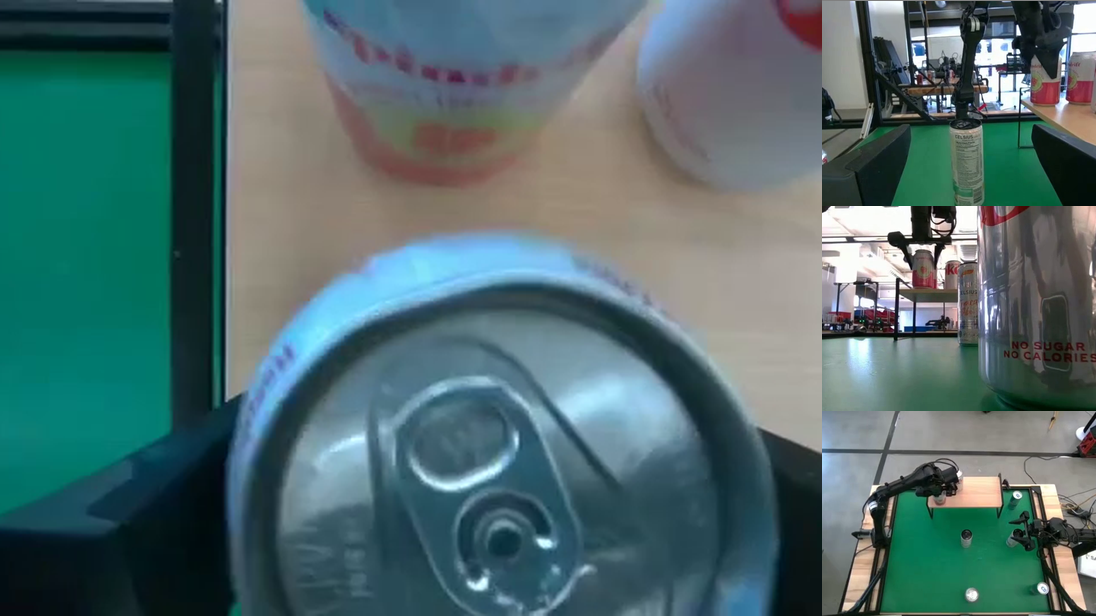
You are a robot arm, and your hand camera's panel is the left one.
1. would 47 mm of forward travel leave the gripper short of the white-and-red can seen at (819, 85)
no
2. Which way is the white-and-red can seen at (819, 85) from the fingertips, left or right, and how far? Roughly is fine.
70 mm right
